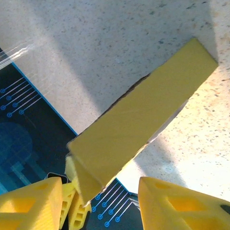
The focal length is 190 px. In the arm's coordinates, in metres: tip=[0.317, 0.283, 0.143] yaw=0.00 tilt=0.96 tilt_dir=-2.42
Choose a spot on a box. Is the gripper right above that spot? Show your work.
Box: pixel (144, 120)
Where the gripper would land: (227, 58)
Error right in the picture ≈ -0.010 m
Error up in the picture ≈ -0.003 m
Picture right, in the arm's axes = (cos(yaw), sin(yaw)) = (cos(0.00), sin(0.00)) = (1.000, 0.000)
Picture up, in the arm's axes = (-sin(yaw), cos(yaw)) = (0.000, 1.000)
Move = error right × picture right + error up × picture up = -0.010 × (1.000, 0.000) + (-0.003) × (0.000, 1.000) = (-0.010, -0.003) m
Goal = tip + move = (0.317, 0.283) + (-0.010, -0.003) = (0.307, 0.280) m
Distance to move = √((-0.010)² + (-0.003)²) = 0.010 m
Lined up (within 0.02 m)? 0.010 < 0.02, so yes
